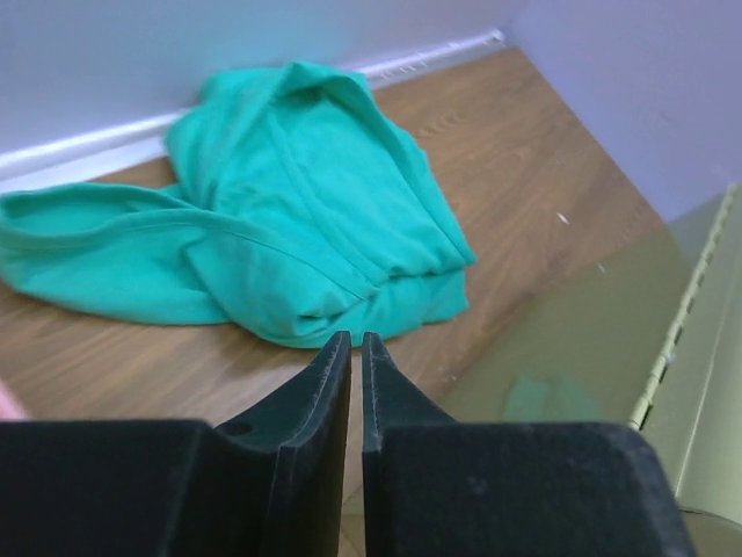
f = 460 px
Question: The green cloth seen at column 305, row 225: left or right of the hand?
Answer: left

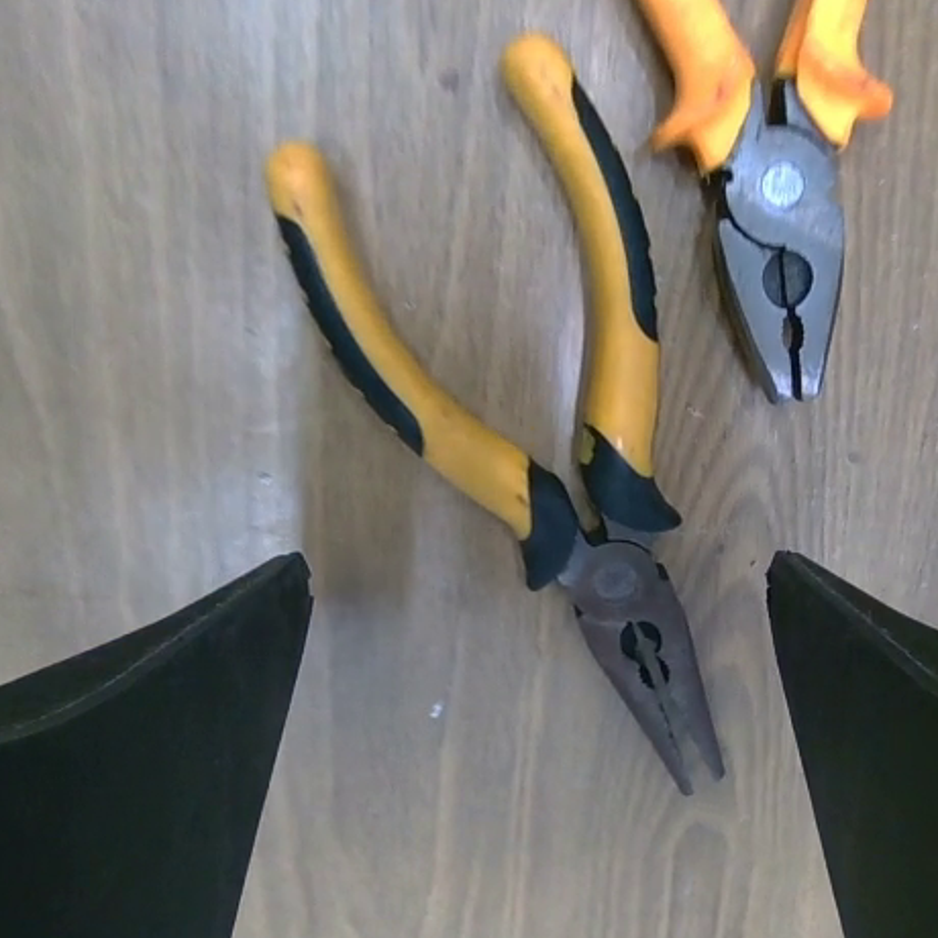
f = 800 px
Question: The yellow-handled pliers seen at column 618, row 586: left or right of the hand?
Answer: right

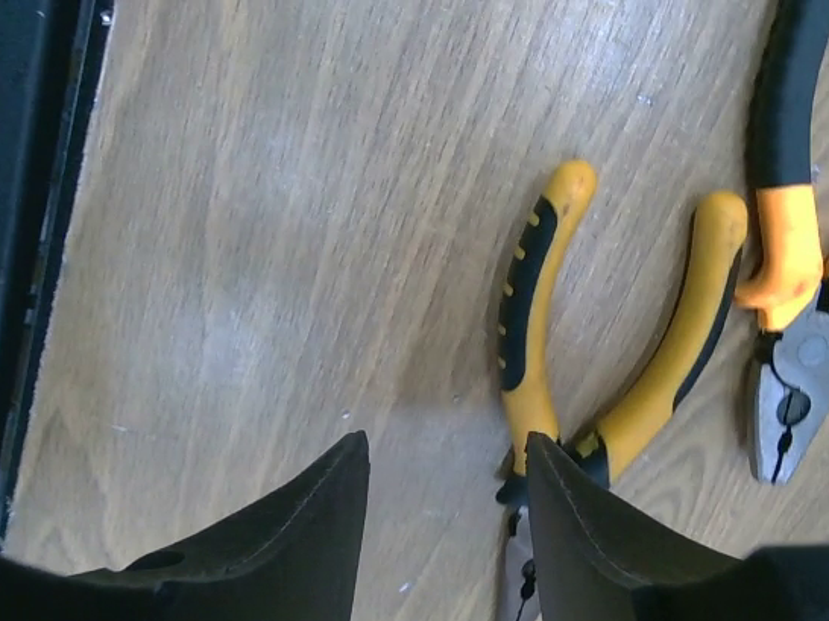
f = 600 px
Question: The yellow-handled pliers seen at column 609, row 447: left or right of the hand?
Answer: right

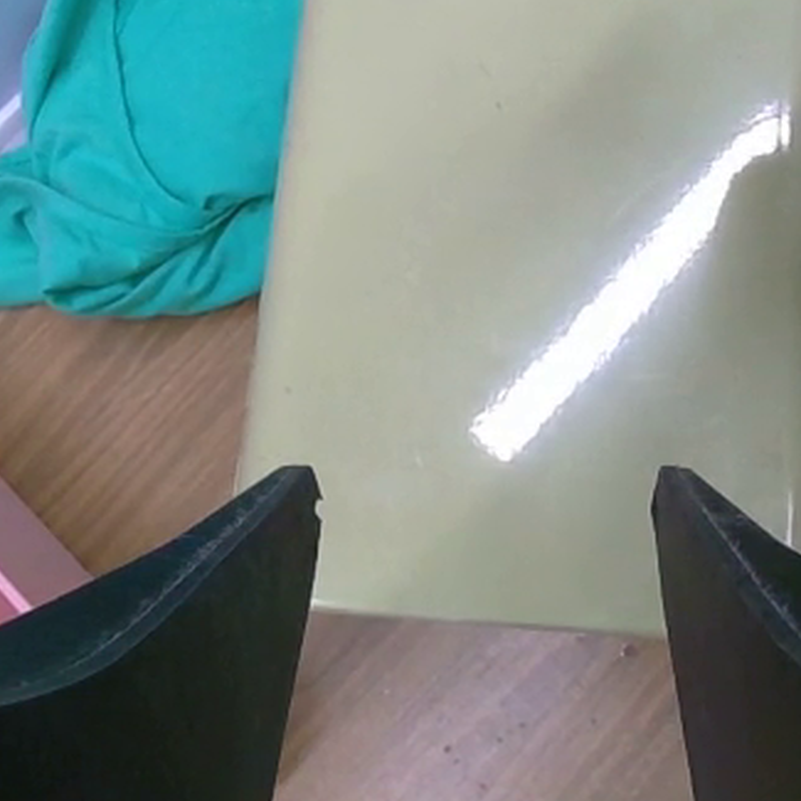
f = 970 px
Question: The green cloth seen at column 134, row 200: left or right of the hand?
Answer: left

